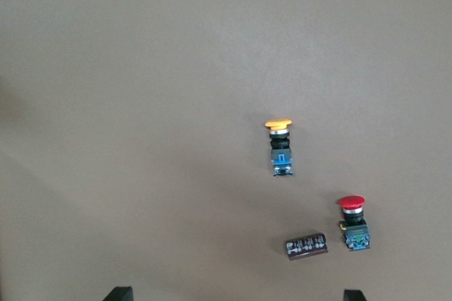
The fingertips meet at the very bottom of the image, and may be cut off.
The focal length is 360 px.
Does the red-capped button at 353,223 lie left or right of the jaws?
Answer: right
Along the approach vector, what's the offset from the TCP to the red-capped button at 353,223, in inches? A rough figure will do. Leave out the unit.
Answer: 14
